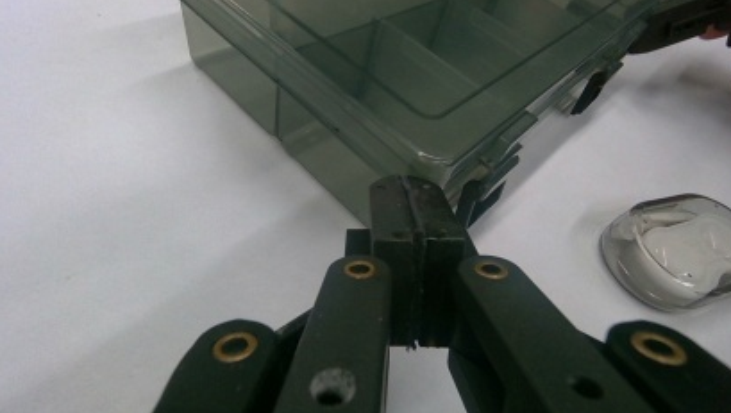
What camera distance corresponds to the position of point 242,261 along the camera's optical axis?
0.405 feet

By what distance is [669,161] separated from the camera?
207 millimetres

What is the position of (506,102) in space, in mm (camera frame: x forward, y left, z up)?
(132, -48, 35)

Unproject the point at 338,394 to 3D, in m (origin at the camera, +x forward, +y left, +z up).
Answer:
(0.048, 0.003, -0.023)

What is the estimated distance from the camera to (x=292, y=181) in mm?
146

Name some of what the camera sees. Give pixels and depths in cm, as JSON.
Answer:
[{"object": "oval case", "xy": [676, 252], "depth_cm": 14.3}]

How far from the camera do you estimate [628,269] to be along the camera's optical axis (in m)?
0.14

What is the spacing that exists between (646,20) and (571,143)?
8.1cm

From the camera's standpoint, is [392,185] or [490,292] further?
[392,185]

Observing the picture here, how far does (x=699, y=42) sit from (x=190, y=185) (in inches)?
15.37

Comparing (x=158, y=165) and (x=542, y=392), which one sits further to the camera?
(x=158, y=165)

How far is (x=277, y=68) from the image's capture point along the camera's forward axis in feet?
0.41

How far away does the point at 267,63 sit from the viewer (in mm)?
126

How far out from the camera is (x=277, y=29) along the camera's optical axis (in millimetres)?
128

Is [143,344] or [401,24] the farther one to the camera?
[401,24]

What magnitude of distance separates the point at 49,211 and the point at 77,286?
0.097 feet

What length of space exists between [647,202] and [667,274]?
0.115ft

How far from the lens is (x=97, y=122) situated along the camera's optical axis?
0.14 metres
